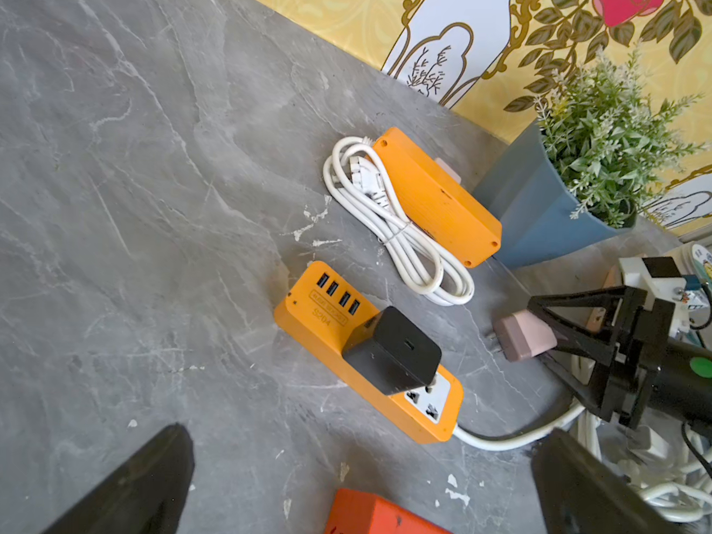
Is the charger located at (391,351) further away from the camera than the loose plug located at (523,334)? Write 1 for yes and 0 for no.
0
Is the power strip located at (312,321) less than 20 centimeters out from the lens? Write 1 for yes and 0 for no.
0
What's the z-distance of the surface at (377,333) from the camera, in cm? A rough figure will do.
roughly 22 centimeters
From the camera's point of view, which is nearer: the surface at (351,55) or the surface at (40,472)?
the surface at (40,472)
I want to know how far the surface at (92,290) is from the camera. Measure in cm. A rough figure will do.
roughly 23 centimeters
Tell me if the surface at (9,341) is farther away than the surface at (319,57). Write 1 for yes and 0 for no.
0
